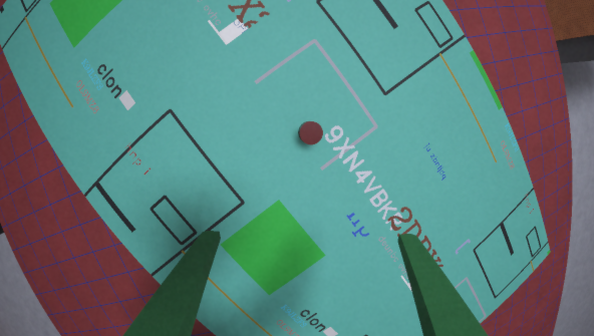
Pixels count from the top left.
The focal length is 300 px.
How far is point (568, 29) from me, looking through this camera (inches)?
29.5 inches.
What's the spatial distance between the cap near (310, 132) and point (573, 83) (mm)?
1854 millimeters.
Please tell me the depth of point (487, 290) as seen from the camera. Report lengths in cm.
28.1 centimeters.
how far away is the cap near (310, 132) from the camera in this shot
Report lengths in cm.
21.9 centimeters.
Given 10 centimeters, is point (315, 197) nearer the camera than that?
Nope.
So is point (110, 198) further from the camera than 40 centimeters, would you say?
Nope.
